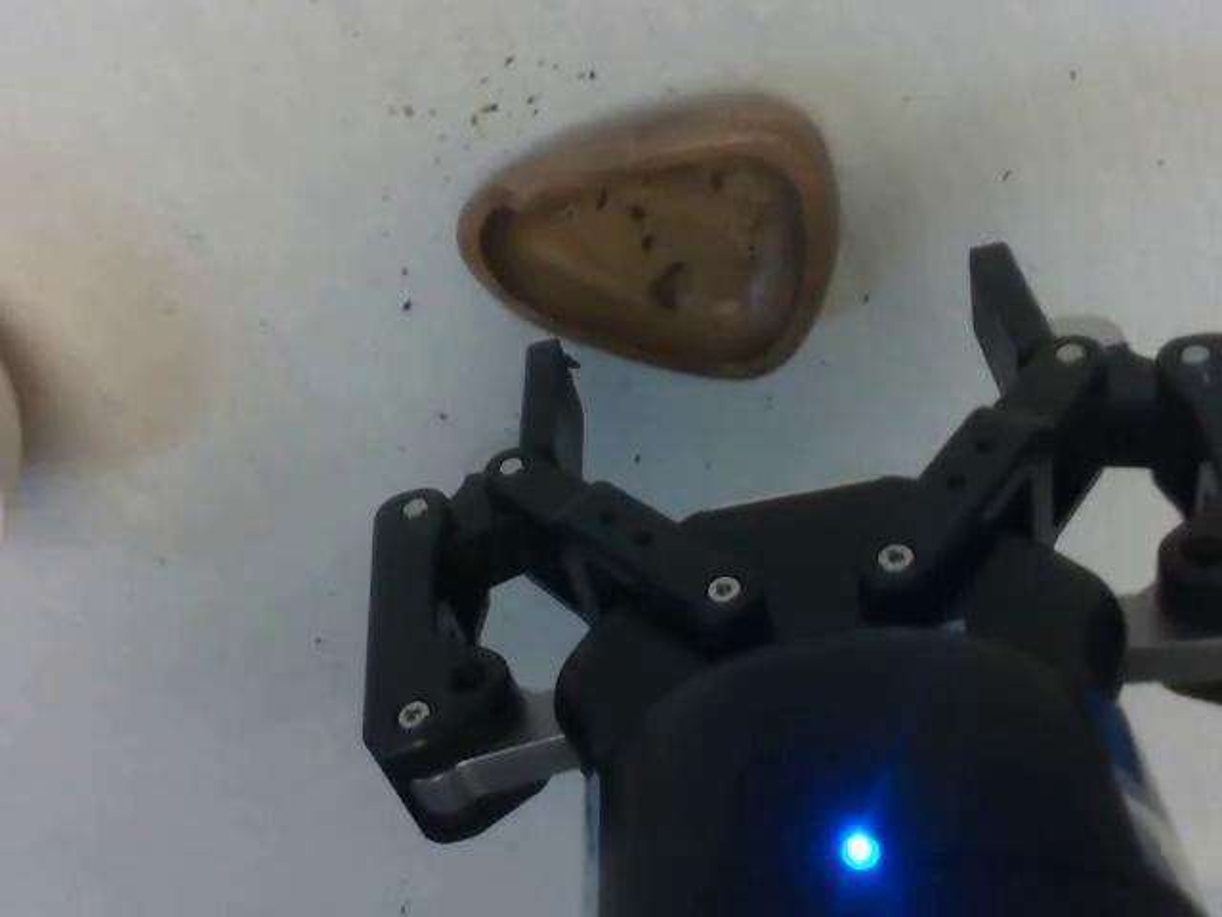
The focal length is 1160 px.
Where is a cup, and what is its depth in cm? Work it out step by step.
Pixel: (661, 232)
Opposite edges: (459, 236), (837, 236)
Apparent span = 837 - 459 = 378 px
True span ≈ 9.6 cm
Depth = focal length × true span / apparent span = 1160 × 9.6 / 378 = 29.5 cm
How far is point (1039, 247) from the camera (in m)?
0.309
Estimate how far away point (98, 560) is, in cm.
41.3
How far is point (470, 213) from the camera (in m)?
0.297
